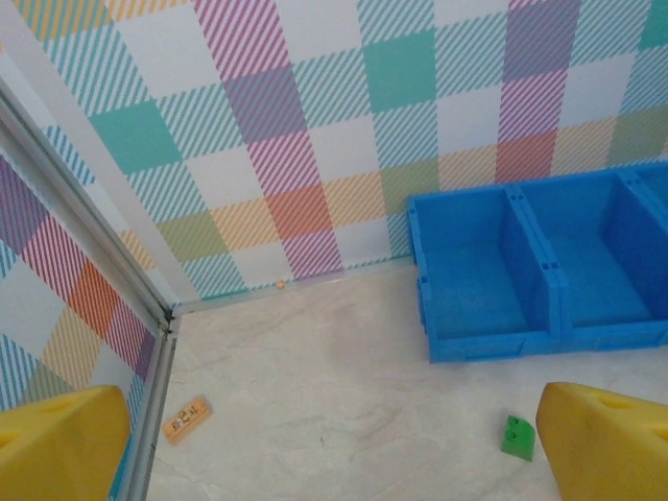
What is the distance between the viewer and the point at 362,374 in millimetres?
556

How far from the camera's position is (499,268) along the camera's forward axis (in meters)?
0.631

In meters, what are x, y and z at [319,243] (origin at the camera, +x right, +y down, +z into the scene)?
(-0.014, -0.014, 0.684)

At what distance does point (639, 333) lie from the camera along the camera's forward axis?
0.464 metres

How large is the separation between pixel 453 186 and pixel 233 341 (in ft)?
1.377

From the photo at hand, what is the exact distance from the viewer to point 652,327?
46.1cm

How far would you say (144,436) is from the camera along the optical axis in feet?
1.848

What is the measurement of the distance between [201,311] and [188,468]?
258 mm

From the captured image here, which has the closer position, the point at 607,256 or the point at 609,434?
the point at 609,434

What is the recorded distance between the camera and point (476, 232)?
0.650m

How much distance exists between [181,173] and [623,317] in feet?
2.052

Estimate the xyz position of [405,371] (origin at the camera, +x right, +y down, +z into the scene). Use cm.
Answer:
(10.3, 15.9, 54.6)

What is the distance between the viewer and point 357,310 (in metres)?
0.636

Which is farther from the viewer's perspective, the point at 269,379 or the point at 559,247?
the point at 559,247

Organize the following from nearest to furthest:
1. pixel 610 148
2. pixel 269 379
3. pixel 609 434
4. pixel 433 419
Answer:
pixel 609 434 → pixel 433 419 → pixel 269 379 → pixel 610 148

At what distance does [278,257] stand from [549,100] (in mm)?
465

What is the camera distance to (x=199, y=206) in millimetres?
609
